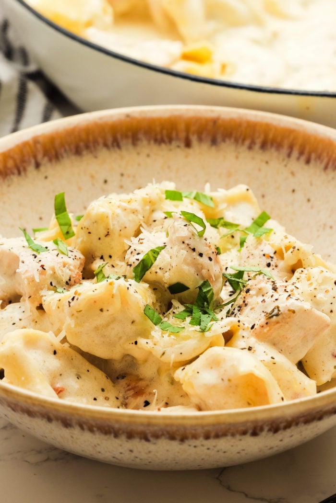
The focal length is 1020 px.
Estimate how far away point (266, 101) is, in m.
0.464
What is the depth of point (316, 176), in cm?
42.7
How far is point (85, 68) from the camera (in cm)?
51.1
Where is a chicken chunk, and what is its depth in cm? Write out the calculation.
Pixel: (280, 317)
Edges: (244, 291), (314, 341)
Apparent size = √((314 − 244)² + (341 − 291)²) = 86 px
True size ≈ 2.7 cm
Distance from the camera = focal length × true size / apparent size = 1020 × 2.7 / 86 = 32.0 cm
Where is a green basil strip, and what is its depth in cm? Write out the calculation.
Pixel: (63, 216)
Edges: (57, 193), (68, 238)
Apparent size = √((68 − 57)² + (238 − 193)²) = 46 px
True size ≈ 1.7 cm
Distance from the camera = focal length × true size / apparent size = 1020 × 1.7 / 46 = 37.7 cm
